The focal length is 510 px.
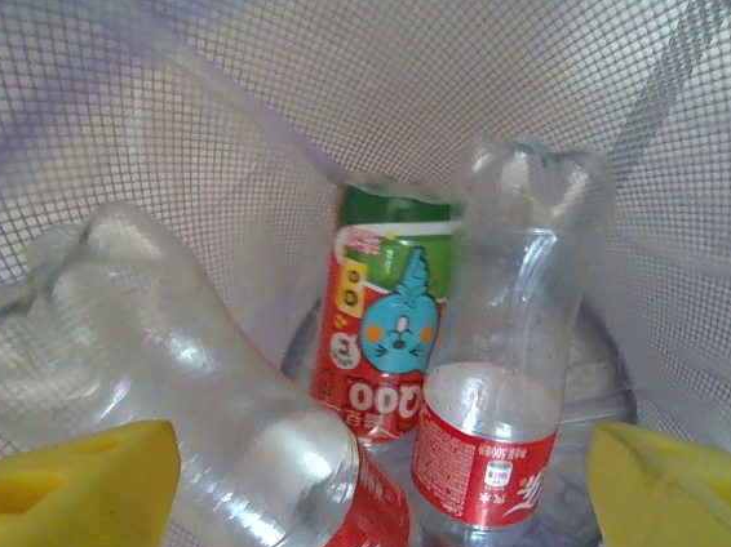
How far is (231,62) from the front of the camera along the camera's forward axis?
16.2 centimetres

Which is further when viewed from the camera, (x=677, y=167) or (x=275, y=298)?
(x=275, y=298)

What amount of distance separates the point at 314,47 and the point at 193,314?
0.318 feet

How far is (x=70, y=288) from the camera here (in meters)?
0.124

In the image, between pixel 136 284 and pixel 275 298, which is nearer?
pixel 136 284

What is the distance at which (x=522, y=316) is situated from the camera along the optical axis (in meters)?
0.171

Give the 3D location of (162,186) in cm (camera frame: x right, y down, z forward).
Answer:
(-7.0, -3.0, 17.5)

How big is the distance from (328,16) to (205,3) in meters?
0.038

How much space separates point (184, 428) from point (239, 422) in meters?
0.014

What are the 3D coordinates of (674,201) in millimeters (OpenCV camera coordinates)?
(111, -26, 179)

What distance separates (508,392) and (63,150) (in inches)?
5.95

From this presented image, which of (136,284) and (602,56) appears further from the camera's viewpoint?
(602,56)

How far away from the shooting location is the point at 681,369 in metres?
0.230

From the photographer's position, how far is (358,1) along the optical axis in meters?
0.161

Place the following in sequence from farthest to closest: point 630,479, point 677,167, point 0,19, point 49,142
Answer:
point 677,167 → point 49,142 → point 0,19 → point 630,479

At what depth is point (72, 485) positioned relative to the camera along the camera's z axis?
0.226 feet

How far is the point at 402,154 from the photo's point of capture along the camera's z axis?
0.726 feet

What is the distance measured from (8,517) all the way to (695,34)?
0.181 meters

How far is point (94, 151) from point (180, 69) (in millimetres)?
36

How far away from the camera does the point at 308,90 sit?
181 millimetres

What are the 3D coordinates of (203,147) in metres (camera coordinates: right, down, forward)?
(-0.057, -0.044, 0.178)

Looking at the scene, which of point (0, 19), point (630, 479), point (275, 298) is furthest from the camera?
point (275, 298)

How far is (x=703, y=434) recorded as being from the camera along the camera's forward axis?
0.226m
